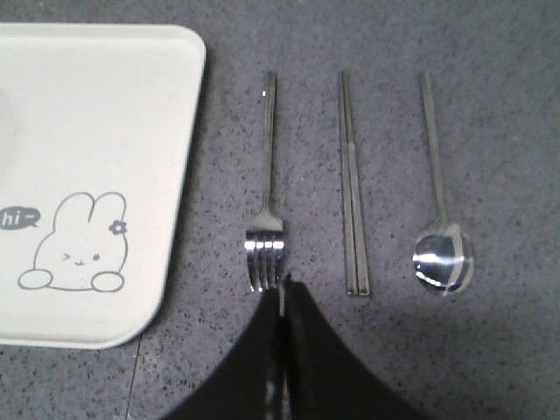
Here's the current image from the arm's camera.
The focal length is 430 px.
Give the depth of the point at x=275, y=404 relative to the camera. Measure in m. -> 0.066
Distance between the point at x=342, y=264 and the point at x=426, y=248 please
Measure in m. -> 0.055
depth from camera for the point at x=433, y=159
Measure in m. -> 0.307
